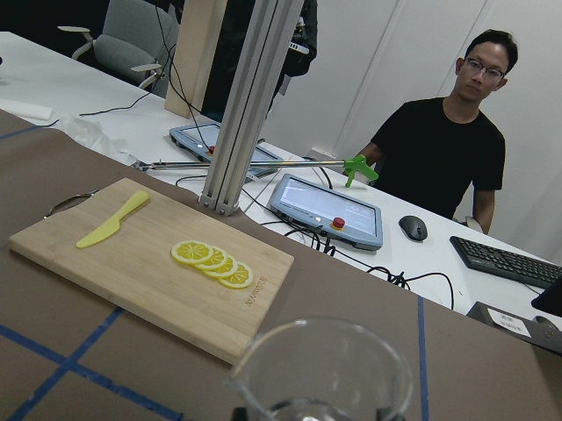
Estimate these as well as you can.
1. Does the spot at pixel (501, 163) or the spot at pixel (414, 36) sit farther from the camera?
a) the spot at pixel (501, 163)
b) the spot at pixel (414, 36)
b)
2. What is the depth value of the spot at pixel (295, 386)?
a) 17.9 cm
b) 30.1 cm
a)
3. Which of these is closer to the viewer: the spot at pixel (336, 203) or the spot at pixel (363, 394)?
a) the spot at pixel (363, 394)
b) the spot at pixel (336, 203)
a)
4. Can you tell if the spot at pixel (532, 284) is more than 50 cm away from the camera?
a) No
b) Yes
b)
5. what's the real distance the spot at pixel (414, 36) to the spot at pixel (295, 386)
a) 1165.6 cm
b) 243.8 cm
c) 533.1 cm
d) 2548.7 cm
b)
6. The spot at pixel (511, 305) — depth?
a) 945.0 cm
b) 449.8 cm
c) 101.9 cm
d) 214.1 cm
c)
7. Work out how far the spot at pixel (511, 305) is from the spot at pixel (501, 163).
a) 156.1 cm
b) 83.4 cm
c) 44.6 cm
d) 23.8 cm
b)
